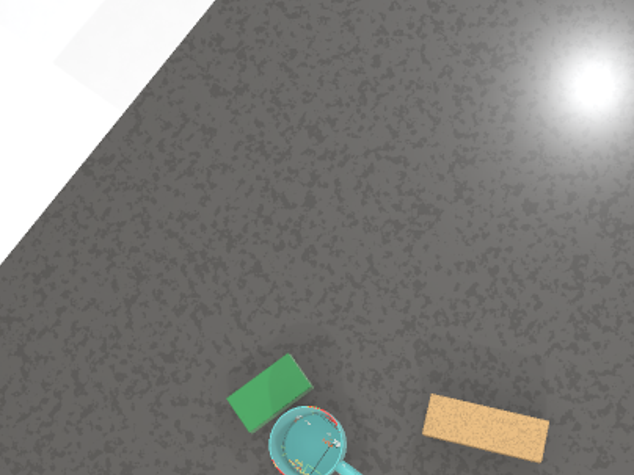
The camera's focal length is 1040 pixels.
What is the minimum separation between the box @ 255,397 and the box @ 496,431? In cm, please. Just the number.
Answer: 12.5
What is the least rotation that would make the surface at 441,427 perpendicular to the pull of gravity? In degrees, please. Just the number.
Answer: 0
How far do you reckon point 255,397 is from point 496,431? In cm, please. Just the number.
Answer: 25.5
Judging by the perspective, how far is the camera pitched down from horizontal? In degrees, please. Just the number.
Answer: 75
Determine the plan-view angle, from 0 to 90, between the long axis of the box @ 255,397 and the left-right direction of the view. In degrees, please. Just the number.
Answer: 35
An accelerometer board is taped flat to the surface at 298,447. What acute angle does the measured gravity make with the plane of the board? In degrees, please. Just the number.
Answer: 90
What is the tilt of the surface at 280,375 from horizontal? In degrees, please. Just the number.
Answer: 0
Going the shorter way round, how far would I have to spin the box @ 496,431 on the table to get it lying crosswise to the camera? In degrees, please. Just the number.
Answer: 14
